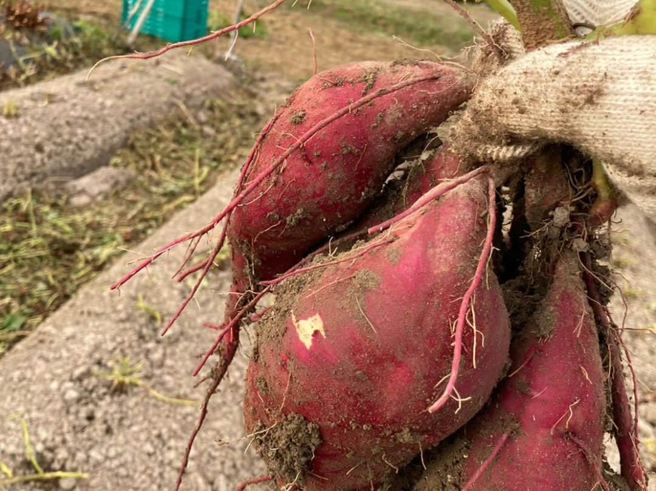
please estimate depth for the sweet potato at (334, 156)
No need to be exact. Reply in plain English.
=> From the lens, the sweet potato at (334, 156) is about 49 cm away.
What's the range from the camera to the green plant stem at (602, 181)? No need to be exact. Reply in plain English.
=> Measured from the camera, the green plant stem at (602, 181) is 45 cm away.
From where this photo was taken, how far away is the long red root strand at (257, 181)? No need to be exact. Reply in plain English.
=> The distance between the lens and the long red root strand at (257, 181) is 48 cm.
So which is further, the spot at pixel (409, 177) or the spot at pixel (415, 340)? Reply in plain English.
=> Between the spot at pixel (409, 177) and the spot at pixel (415, 340), the greater distance from the camera belongs to the spot at pixel (409, 177).
